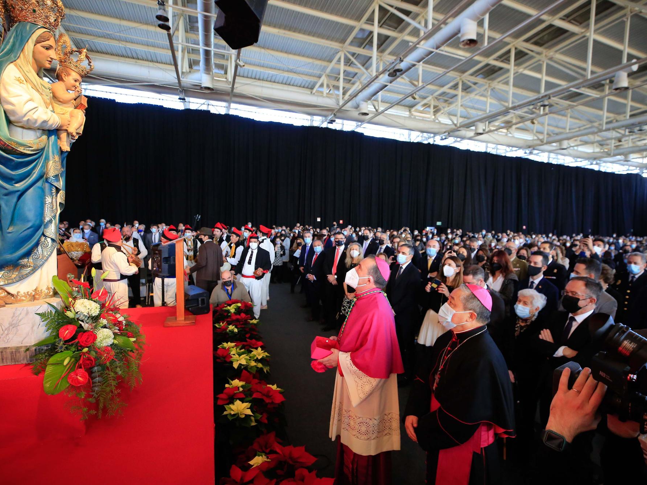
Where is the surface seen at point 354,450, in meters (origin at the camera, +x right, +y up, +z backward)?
(0.19, -1.29, -2.05)

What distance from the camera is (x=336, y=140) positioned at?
16.1 metres

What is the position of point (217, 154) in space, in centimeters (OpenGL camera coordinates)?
(-458, 381, -1451)

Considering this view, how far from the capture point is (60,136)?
8.26 feet

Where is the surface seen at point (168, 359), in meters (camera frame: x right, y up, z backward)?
(-1.25, -0.95, -2.74)

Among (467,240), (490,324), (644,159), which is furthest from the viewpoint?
(644,159)

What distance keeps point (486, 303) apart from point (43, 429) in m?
2.53

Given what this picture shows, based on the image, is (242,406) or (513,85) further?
(513,85)

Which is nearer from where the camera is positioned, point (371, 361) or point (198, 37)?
point (371, 361)

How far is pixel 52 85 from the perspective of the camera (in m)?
2.47

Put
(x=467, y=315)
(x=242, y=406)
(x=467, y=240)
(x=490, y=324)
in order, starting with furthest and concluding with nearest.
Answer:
(x=467, y=240), (x=490, y=324), (x=242, y=406), (x=467, y=315)

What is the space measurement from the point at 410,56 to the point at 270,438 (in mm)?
7793

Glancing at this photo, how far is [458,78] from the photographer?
11.7 meters

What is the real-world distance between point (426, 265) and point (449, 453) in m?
4.91

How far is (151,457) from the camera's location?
66.0 inches

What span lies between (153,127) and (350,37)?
29.0 ft

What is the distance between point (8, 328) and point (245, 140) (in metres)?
13.7

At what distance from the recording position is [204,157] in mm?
14358

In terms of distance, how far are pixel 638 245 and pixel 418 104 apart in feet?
33.3

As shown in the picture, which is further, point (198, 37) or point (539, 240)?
point (539, 240)

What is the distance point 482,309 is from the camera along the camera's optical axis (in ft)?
5.79

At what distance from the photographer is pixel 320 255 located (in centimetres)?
668

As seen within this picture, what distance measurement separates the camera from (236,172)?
48.7 feet
